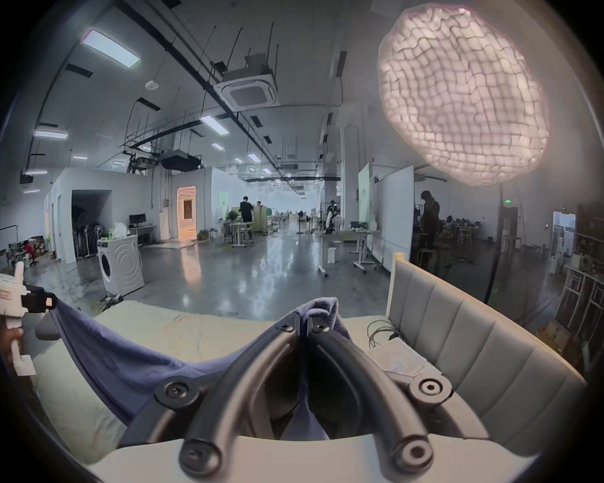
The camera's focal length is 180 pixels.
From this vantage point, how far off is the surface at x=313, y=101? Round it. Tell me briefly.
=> Close to 15 feet.
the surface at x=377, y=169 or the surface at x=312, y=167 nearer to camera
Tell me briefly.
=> The surface at x=377, y=169, I think.
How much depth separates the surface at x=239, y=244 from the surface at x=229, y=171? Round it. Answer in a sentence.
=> It's 6 feet deeper.
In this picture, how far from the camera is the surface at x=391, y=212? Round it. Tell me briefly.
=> Roughly 10 feet.
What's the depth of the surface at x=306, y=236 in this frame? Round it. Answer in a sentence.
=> Its depth is about 22 feet.
